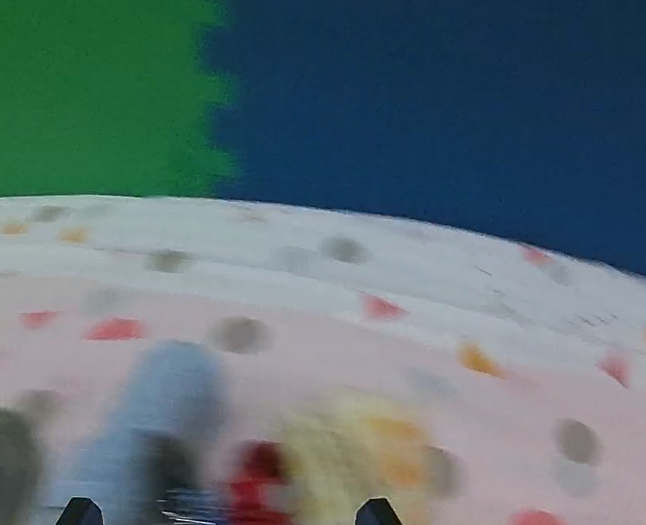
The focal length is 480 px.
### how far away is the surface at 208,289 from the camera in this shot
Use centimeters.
approx. 33.6 centimeters

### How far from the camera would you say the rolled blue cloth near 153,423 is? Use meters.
approx. 0.181 meters

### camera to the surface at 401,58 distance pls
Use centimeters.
approx. 36.4 centimeters

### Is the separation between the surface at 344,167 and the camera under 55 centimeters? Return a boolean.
true

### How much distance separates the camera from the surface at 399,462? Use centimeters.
approx. 20.4 centimeters

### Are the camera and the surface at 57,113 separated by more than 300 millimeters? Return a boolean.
true

